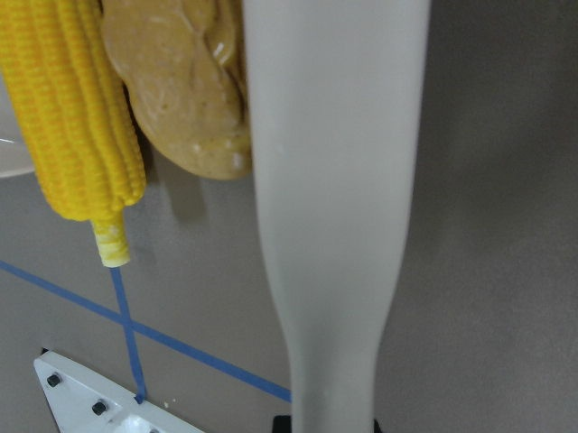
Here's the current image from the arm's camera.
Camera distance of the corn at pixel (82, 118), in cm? 18.1 cm
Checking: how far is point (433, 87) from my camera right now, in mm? 141 mm
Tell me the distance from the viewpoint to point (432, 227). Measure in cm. 16.1 cm
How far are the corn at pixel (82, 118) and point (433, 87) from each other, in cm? 14.4 cm
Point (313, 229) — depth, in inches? 3.9 in
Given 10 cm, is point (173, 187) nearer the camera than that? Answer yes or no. no
